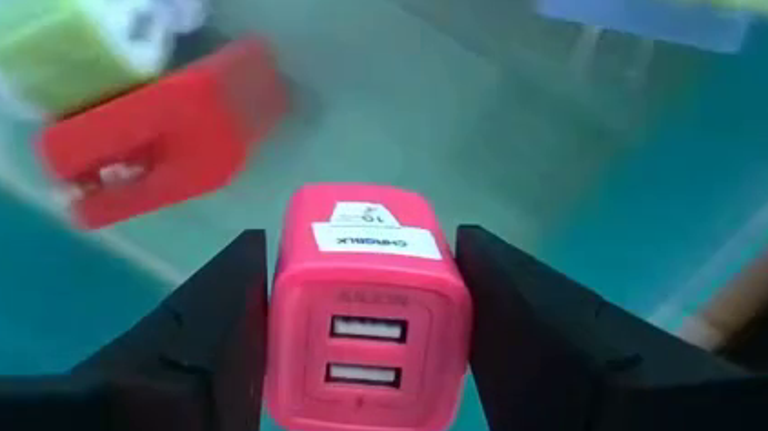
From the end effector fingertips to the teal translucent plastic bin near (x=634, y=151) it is 11.7 centimetres.
